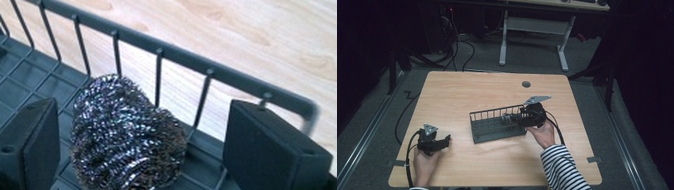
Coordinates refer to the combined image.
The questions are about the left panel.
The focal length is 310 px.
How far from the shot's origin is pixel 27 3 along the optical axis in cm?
31.9

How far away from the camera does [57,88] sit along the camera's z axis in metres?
0.218

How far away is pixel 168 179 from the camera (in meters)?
0.147

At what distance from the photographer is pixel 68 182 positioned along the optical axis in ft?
0.633

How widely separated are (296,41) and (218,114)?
110 mm

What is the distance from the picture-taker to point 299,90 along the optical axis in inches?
10.63

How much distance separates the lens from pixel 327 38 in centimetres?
30.4

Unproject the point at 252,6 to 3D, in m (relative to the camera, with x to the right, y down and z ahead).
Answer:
(0.082, -0.088, 0.326)

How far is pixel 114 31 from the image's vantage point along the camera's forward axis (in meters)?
0.161

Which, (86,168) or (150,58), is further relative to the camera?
(150,58)

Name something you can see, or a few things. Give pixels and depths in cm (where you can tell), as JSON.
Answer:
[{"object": "grey wire basket", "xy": [30, 0]}, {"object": "steel wool scourer", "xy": [129, 140], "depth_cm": 13.2}]

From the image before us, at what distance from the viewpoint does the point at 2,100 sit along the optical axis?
21.7cm

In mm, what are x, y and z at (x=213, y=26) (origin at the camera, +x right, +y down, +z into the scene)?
(42, -66, 309)

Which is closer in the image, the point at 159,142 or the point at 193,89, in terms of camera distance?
the point at 159,142

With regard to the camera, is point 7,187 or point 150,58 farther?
point 150,58

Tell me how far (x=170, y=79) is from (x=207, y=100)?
1.46 inches

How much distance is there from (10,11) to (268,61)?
26.3cm

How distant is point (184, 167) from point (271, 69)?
0.136 meters
